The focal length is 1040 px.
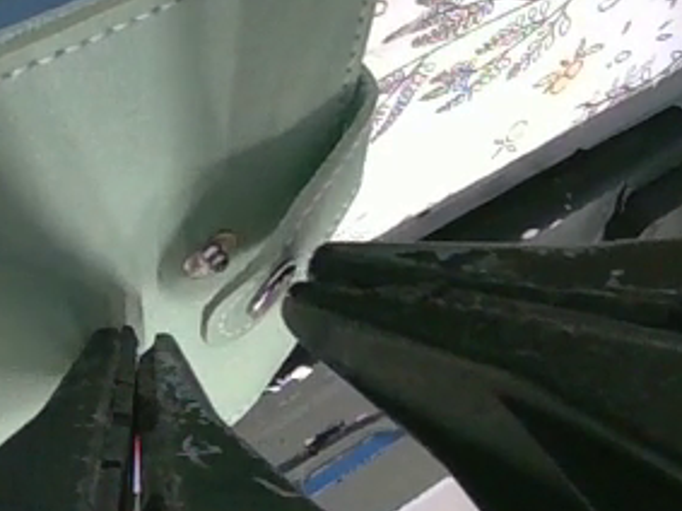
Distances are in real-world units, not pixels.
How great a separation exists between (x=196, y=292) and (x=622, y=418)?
0.06 metres

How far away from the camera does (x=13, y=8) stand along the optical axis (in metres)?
0.11

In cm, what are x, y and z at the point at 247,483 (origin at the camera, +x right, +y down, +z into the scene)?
(-0.8, 2.0, 9.0)

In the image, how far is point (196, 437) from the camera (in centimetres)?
10.0

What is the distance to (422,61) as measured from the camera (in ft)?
0.60

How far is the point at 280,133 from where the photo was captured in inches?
5.44

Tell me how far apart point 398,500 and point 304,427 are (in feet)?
0.30

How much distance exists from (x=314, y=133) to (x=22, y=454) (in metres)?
0.07

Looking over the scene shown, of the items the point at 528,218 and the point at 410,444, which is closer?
the point at 528,218

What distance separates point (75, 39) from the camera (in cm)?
10.0

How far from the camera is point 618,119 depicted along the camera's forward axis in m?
0.26

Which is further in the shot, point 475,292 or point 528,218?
point 528,218

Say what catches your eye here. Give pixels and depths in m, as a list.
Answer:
- green card holder [61, 112]: 0.104 m

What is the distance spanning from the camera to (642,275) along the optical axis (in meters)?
0.12

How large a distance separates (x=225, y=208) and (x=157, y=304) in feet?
0.05

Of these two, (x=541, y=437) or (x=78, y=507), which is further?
(x=541, y=437)

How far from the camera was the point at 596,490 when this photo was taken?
0.393ft

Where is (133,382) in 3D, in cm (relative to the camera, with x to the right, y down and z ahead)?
(-2.4, 1.5, 12.0)
